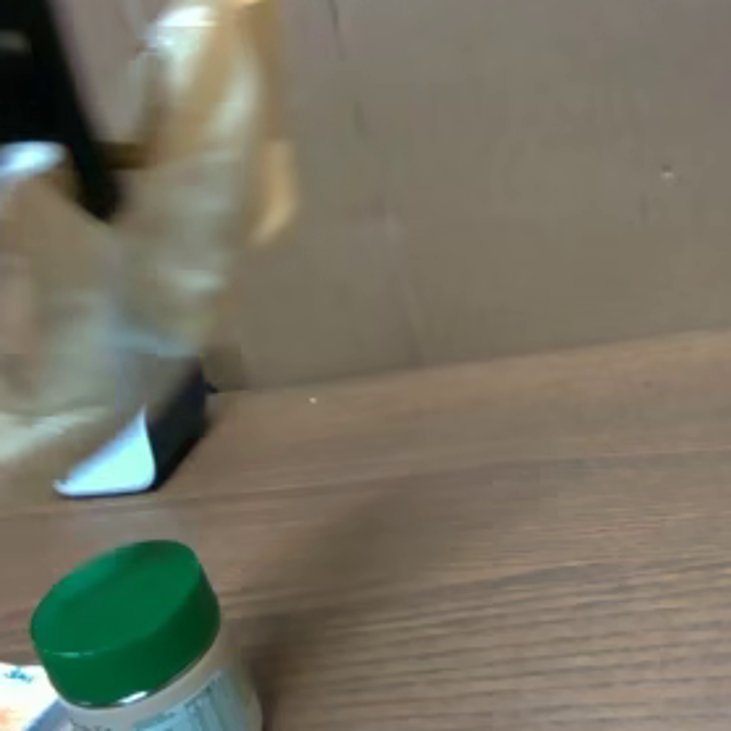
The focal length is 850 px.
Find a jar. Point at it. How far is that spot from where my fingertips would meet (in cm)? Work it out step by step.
Where the fingertips would meet: at (399, 714), depth ≈ 9.5 cm
Jar: at (150, 679), depth ≈ 29.6 cm
Forward = object depth - fingertip depth = 29.6 - 9.5 = 20.1 cm
Right of the fingertips ≈ -8.7 cm
Down from the fingertips ≈ 6.2 cm
Straight-line distance = sqrt(forward^2 + right^2 + down^2) = sqrt(20.1^2 + (-8.7)^2 + 6.2^2) = 22.8 cm
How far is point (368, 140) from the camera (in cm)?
59.0
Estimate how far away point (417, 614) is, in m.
0.398
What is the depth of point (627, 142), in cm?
55.7
